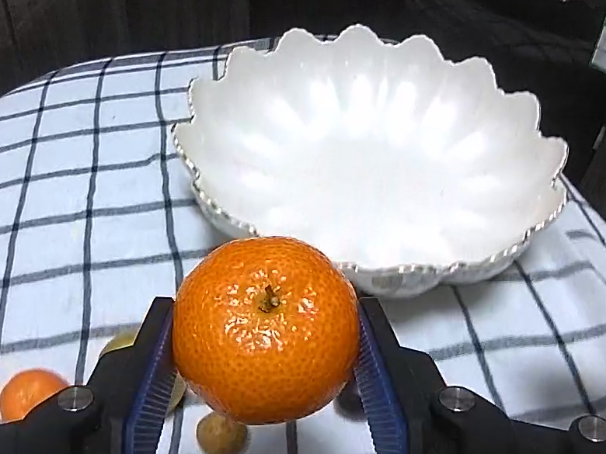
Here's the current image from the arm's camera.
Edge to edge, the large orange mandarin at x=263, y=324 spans 40 mm.
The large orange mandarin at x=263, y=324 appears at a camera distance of 94 mm.
